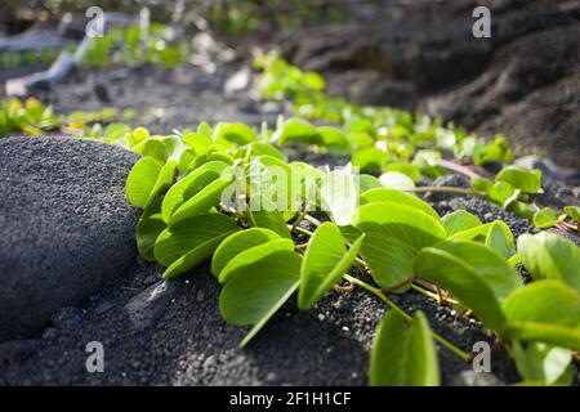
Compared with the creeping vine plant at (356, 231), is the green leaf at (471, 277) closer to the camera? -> Yes.
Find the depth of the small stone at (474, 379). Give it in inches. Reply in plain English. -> I'd say 18.1 inches.
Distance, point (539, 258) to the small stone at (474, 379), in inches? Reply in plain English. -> ~3.3 inches
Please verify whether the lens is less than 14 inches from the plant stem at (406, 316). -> No.
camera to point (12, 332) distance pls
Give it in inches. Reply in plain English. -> Depth: 20.8 inches.
